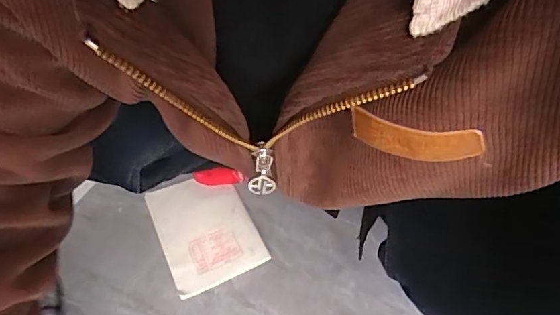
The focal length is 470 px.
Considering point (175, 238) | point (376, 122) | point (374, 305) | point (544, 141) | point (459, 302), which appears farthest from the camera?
point (175, 238)

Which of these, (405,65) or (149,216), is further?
(149,216)

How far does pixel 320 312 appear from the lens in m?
0.60

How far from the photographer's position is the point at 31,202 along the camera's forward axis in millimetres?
351

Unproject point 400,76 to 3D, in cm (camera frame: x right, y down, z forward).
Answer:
(4.3, -2.9, 16.9)

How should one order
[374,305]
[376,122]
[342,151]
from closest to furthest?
[376,122] < [342,151] < [374,305]

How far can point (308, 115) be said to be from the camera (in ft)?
0.65

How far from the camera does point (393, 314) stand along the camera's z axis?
60.4cm

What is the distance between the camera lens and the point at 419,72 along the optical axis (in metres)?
0.17

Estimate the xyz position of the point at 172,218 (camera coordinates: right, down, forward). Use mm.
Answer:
(-158, 89, 699)

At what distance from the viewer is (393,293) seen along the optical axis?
621 mm

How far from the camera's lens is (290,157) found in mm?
256

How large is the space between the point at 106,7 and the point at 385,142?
4.69 inches

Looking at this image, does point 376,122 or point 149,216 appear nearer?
point 376,122

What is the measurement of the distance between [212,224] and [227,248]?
0.156ft

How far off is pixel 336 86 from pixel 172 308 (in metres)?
0.51

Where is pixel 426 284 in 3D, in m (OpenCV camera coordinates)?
(0.109, 0.094, 0.346)

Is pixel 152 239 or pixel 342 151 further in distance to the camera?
pixel 152 239

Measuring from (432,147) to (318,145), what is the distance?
8.2 cm

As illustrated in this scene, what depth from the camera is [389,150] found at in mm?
202

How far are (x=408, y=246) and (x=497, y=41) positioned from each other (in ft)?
0.78

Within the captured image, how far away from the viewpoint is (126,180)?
0.46 metres

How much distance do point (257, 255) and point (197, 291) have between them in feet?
0.30
